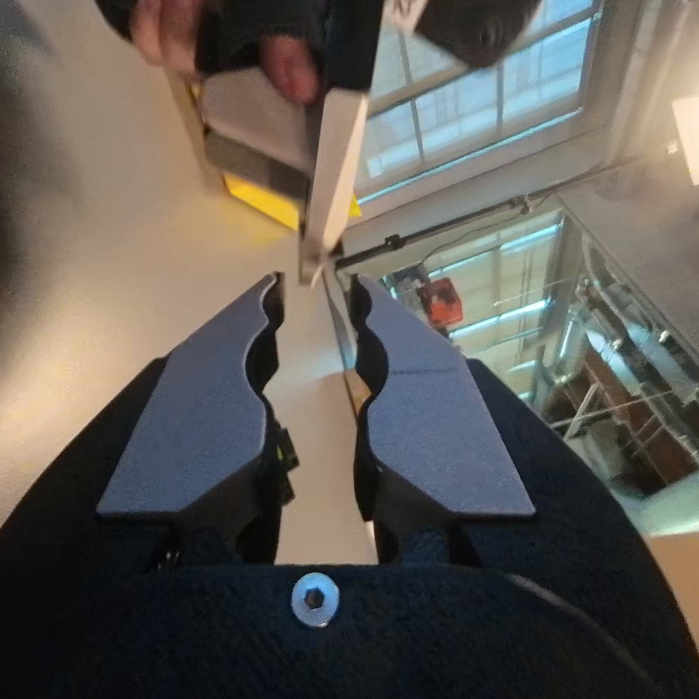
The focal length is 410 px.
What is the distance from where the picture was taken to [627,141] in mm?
2961

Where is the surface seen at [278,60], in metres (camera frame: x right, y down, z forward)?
(-0.025, -0.100, 0.132)

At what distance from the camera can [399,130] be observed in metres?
3.233

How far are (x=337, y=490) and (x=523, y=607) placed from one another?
1.140ft

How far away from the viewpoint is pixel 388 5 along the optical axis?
0.640ft

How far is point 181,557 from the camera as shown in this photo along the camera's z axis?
0.214 ft

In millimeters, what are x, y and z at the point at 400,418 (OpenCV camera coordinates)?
(9, 13, 82)

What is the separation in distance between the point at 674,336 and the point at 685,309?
19.0cm

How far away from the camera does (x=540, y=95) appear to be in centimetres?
329.0

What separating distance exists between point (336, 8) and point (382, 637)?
0.169 metres

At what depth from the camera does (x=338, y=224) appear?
14.8 cm

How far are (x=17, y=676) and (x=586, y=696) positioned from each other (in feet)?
0.197

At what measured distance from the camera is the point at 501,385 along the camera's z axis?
0.299ft

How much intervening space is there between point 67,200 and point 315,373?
324mm

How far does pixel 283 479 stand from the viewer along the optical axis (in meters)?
0.238

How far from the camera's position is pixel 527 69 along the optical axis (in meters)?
3.081

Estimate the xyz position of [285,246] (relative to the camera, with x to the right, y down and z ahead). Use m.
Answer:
(-0.084, -0.134, 0.510)
